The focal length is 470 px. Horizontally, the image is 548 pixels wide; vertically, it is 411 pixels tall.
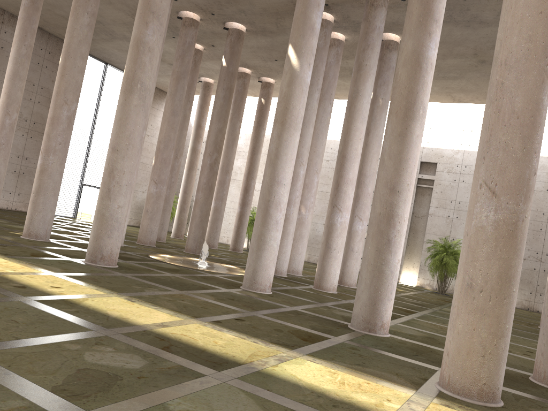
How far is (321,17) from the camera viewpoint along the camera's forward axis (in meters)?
13.2

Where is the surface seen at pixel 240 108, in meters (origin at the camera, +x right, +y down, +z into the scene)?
(-1.92, -5.59, 27.31)

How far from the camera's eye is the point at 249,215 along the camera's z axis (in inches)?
1110

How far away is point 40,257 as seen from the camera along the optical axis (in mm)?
11616

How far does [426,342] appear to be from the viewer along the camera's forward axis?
990 centimetres

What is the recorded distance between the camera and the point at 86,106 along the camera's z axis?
101 ft

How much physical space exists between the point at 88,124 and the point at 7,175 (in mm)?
6431

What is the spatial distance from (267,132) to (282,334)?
2689cm

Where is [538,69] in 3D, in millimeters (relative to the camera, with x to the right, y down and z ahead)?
(3556, -1834, 6390)

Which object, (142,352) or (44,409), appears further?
(142,352)

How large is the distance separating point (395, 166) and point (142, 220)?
546 inches

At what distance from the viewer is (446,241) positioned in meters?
27.2

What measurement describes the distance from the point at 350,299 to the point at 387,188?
6.04 metres

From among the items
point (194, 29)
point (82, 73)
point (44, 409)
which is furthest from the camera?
point (194, 29)

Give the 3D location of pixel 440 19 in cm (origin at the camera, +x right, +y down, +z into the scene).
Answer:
(353, -395, 1007)

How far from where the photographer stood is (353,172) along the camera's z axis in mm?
16066

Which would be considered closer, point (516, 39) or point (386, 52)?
point (516, 39)

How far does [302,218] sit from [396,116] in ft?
34.3

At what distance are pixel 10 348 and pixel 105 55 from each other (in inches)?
1116

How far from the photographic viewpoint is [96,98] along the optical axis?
103 feet

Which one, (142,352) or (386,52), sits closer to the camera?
(142,352)

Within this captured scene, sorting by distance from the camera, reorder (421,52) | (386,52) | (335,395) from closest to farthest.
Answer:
(335,395) < (421,52) < (386,52)

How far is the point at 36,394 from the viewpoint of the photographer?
3995 mm
